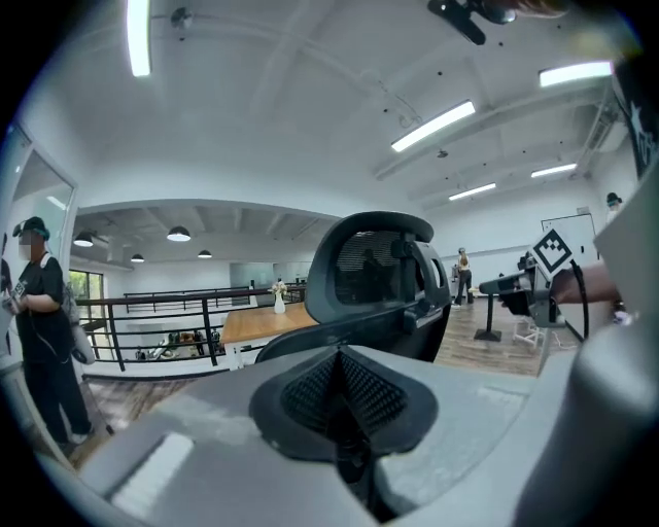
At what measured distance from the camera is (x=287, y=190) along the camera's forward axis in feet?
7.484

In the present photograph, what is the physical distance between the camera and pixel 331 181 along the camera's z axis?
9.034 ft

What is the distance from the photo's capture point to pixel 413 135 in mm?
1490

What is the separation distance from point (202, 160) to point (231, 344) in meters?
2.470

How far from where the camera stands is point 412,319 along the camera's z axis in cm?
23.2

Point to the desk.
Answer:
[262,320]

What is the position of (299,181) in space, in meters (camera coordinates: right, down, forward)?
(-0.563, -1.415, 2.396)

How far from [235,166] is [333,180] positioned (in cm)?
173.0

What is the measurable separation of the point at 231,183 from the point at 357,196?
2.367 meters

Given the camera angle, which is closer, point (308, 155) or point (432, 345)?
point (432, 345)

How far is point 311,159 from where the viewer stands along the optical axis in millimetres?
2533

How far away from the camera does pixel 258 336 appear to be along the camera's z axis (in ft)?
3.087

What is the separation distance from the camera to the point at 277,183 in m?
2.195

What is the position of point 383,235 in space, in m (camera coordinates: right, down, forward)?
(0.100, -0.060, 0.292)

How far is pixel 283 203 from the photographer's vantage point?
7.311ft

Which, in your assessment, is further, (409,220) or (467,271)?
(467,271)

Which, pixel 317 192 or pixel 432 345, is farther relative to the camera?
pixel 317 192

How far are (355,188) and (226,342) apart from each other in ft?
10.897
